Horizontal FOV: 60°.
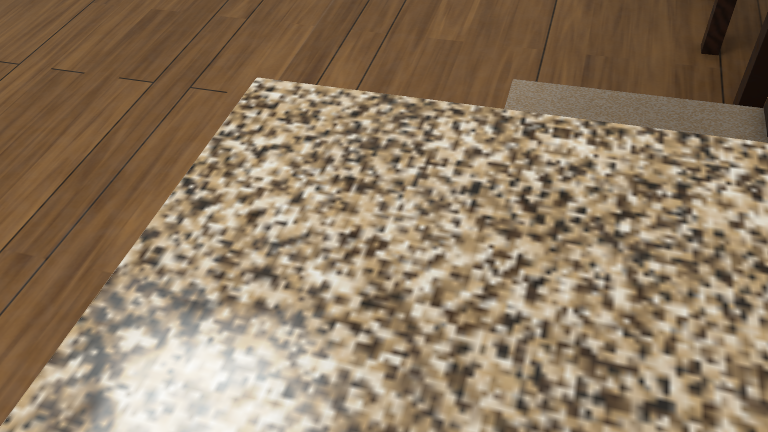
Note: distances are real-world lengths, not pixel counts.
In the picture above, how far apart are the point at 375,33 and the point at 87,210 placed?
1086mm

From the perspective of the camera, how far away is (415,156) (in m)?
0.388

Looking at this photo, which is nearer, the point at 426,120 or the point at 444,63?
the point at 426,120

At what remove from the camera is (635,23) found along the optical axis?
2201 millimetres

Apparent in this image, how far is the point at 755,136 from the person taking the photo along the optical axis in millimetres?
1027

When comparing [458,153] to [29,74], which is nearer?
[458,153]

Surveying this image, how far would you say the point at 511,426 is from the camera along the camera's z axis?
0.885 feet

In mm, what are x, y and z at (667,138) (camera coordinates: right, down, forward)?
(163, -45, 386)

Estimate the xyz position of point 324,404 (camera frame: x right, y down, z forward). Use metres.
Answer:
(-0.025, 0.079, 0.282)

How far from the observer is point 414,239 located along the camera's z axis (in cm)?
34.3

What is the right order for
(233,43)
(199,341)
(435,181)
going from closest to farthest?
(199,341), (435,181), (233,43)

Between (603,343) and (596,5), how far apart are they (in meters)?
2.239

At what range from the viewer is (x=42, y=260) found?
1.622m

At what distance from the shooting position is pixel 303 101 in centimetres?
43.3

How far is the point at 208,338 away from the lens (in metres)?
0.308

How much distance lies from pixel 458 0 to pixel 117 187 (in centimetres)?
133.1

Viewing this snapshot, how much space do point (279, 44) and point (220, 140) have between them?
6.321 feet

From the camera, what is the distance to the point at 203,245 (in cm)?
35.0

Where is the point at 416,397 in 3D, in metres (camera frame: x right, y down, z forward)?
(0.014, 0.076, 0.281)

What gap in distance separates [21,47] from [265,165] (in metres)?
2.350

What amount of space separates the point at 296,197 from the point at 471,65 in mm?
1808

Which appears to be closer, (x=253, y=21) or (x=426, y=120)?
(x=426, y=120)

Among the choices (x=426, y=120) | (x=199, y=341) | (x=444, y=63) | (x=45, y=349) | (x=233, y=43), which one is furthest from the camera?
(x=233, y=43)
